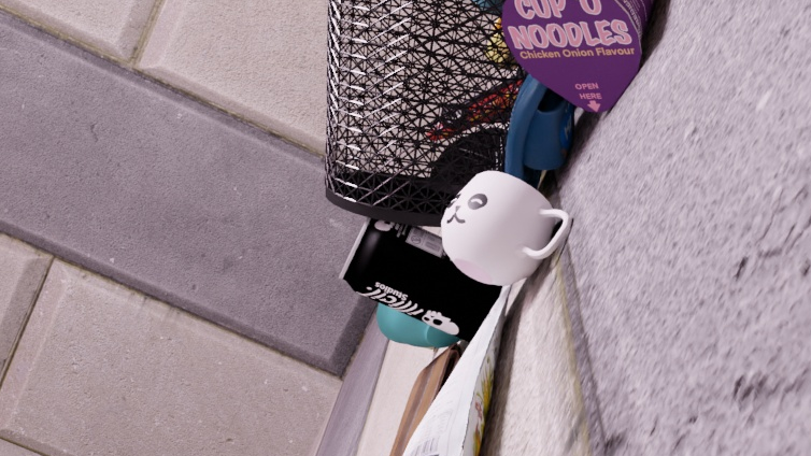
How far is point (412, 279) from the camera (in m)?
0.898
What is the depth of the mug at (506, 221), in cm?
80.5
